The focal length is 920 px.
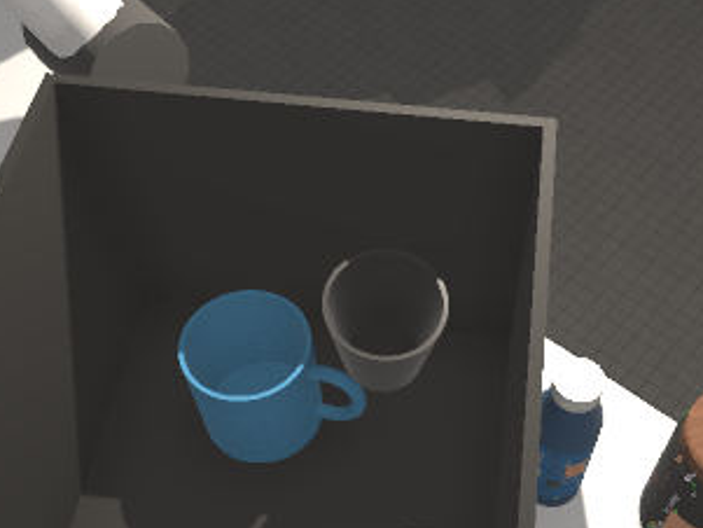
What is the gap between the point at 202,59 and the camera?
2.08 m

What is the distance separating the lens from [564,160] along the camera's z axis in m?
1.84

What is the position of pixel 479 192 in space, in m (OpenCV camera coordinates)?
(0.081, -0.044, 0.576)

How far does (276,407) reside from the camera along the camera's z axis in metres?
0.59

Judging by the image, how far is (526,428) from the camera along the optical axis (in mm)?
407

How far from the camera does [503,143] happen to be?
540 millimetres

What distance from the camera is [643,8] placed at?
211.9 centimetres

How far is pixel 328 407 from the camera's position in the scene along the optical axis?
0.64 m

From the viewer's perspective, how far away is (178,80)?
73.2 cm

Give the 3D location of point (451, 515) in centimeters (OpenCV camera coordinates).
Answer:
(6.8, 17.1, 60.9)

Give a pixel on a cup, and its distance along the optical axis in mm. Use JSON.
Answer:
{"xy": [384, 316], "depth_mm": 618}
